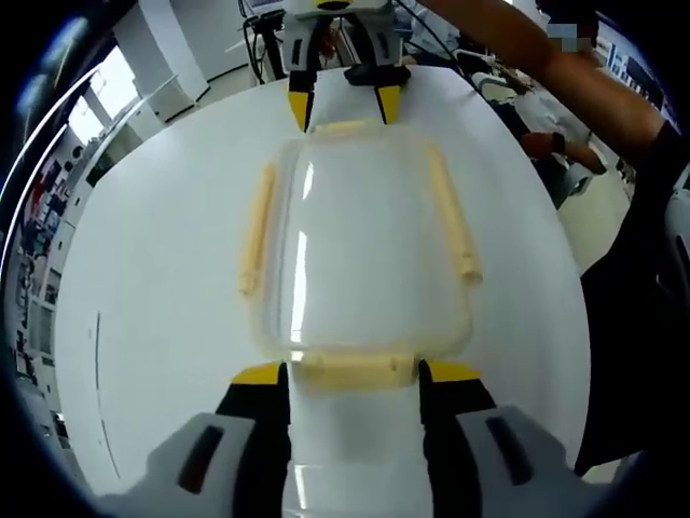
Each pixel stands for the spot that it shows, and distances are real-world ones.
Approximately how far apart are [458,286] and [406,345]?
50 mm

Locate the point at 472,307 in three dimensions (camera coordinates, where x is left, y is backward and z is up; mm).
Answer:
(-79, -130, -32)

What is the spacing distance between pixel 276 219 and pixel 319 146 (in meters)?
0.091

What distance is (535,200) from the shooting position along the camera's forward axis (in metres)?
0.155

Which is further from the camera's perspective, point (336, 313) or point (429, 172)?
point (429, 172)

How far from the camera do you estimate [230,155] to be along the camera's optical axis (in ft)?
0.741

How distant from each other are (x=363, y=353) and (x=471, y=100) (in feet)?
1.099

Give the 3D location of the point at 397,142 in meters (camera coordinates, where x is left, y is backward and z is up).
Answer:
(-0.044, -0.194, 0.109)

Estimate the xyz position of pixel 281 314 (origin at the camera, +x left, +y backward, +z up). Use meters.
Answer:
(0.045, -0.141, -0.037)

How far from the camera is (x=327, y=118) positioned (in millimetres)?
228

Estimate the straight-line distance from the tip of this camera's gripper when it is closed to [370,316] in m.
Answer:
0.023

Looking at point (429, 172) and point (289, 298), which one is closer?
point (289, 298)

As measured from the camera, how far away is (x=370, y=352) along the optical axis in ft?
0.411

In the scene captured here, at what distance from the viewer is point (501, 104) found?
1.790 feet

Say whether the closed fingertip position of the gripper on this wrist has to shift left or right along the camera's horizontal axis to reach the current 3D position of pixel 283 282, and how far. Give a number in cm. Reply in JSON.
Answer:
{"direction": "left", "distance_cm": 4.4}

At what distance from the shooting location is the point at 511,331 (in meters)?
0.118

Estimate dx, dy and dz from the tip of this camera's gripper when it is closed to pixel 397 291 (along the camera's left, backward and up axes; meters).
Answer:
(-0.031, -0.014, 0.029)

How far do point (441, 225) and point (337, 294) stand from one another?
0.087 meters

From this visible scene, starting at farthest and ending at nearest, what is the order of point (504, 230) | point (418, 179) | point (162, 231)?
point (162, 231)
point (418, 179)
point (504, 230)

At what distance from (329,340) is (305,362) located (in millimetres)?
20

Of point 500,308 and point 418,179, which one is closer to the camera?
point 500,308

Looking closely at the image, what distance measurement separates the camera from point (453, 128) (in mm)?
201

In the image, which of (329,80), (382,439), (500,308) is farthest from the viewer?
(329,80)

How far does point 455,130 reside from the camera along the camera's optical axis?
0.200 meters

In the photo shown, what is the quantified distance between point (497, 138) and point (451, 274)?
0.184m

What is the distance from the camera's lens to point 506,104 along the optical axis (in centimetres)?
53.6

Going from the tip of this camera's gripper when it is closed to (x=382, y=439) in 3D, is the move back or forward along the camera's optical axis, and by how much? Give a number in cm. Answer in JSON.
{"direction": "back", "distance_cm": 2.1}
